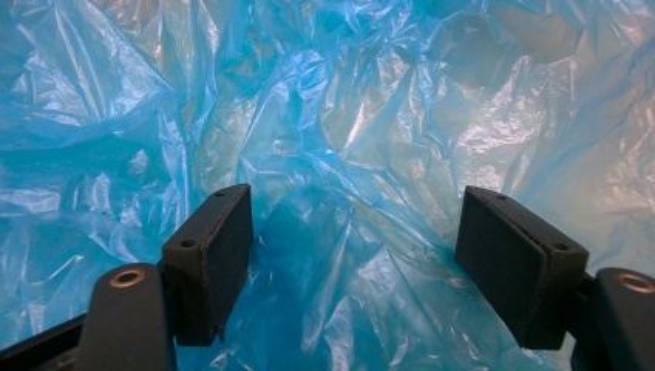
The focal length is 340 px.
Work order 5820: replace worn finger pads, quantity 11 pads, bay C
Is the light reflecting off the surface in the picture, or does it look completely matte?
Reflecting, with bright glossy highlights
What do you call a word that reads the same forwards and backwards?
A palindrome
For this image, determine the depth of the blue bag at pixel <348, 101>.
Roughly 13.6cm
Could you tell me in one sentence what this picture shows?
Two black gripper fingers are positioned over crumpled, see-through blue plastic that fills the view.
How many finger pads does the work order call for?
11 pads
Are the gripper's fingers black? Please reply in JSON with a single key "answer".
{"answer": "yes"}
